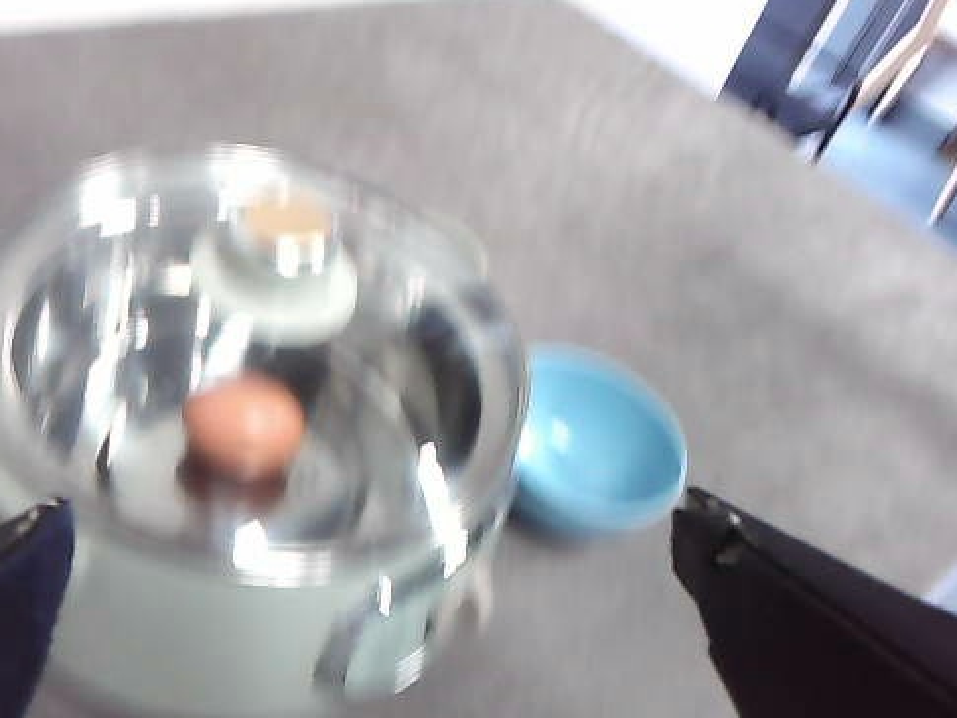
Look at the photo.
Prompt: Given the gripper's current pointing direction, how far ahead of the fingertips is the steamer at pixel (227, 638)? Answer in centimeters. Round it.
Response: 16 centimeters

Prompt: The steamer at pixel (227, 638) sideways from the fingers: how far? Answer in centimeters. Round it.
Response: left by 6 centimeters

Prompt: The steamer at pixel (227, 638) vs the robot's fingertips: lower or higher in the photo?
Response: lower

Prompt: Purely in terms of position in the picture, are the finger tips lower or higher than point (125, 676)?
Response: higher

